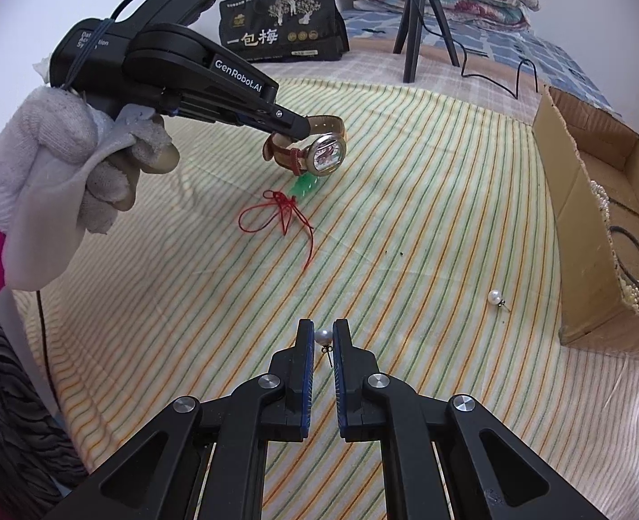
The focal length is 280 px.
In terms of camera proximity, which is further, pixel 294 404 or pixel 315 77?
pixel 315 77

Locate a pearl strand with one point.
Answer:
(606, 208)

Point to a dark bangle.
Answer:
(633, 258)

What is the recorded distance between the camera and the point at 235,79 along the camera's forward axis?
10.6 centimetres

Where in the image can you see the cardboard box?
(566, 208)

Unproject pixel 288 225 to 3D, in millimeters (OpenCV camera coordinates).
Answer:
(-22, -24, 191)

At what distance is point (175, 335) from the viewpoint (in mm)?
161

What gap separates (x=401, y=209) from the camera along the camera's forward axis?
184 mm

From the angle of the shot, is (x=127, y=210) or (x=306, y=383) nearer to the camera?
(x=306, y=383)

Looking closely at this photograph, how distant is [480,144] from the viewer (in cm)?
21.2

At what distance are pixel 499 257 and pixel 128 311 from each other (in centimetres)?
27.2

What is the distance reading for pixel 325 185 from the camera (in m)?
0.207

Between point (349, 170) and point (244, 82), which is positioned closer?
point (244, 82)

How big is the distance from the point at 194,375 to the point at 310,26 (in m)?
0.488

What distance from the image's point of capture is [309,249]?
179 mm

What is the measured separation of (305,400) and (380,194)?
0.160m

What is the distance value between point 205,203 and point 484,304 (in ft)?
0.732

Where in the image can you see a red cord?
(281, 211)

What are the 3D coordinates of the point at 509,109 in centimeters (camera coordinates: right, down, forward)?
(24.1, -19.0, 25.0)

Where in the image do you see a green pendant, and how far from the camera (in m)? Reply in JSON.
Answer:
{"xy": [305, 187], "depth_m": 0.208}

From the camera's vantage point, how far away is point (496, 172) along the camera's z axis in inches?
7.54

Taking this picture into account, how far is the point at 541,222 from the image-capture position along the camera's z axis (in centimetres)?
16.1
